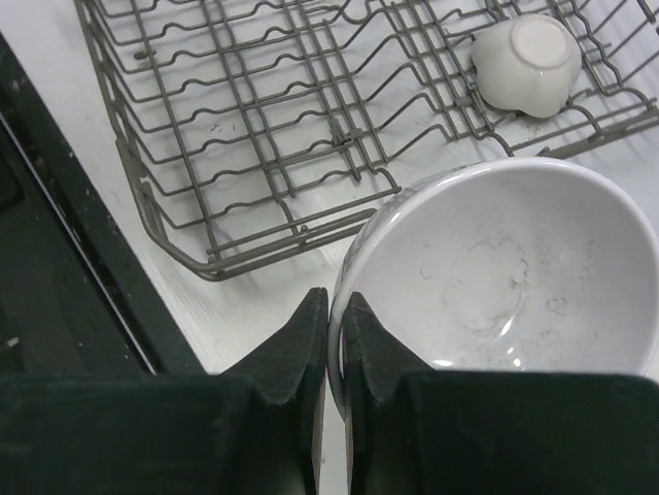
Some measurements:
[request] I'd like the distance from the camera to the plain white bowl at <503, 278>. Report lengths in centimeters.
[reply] 17.7
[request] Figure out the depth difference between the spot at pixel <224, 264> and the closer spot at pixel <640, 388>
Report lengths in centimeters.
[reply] 25.0
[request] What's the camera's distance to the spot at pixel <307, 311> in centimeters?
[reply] 12.0
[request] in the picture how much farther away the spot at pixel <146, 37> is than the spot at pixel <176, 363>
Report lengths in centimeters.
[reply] 5.2
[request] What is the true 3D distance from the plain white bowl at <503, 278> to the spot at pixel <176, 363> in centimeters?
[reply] 25.5
